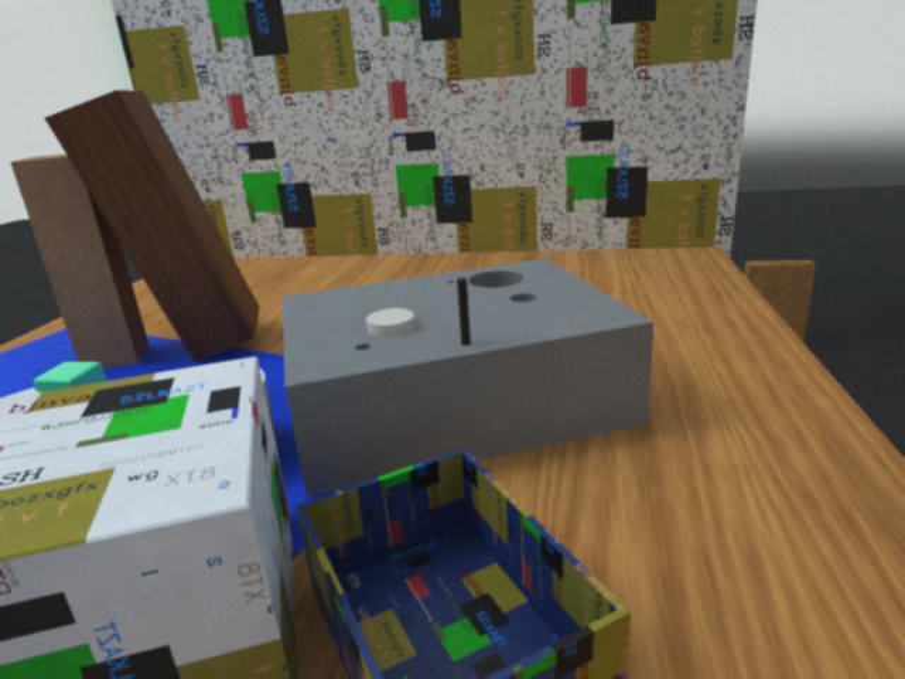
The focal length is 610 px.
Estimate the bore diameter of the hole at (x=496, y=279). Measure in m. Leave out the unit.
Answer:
0.037
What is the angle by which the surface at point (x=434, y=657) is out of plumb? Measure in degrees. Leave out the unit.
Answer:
90
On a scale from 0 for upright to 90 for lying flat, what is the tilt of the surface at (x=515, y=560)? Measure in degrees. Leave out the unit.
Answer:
0
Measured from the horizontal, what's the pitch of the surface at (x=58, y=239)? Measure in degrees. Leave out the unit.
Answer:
90
